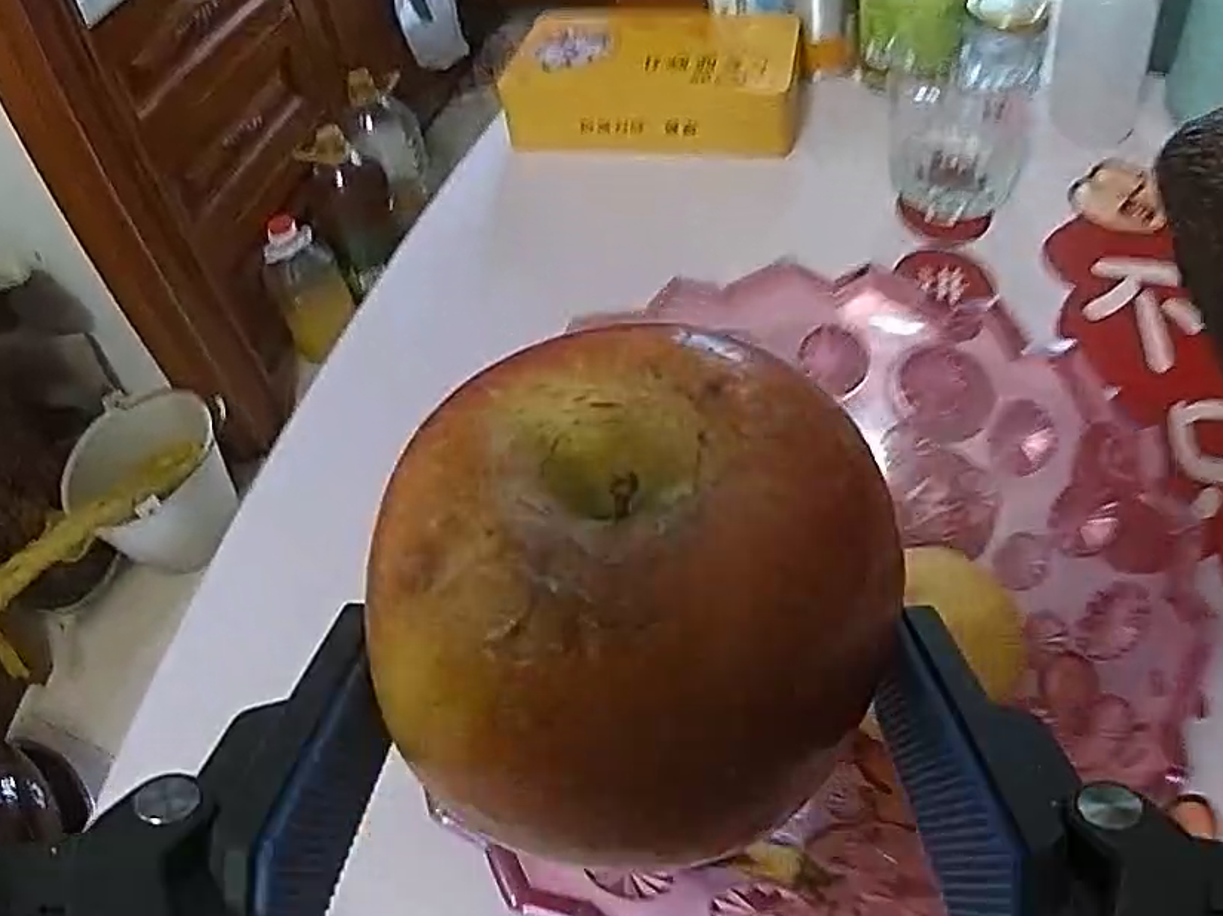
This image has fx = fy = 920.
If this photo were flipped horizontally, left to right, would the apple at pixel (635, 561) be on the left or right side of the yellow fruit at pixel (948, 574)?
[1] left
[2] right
2
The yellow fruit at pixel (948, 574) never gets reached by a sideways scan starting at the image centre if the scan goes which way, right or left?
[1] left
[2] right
1
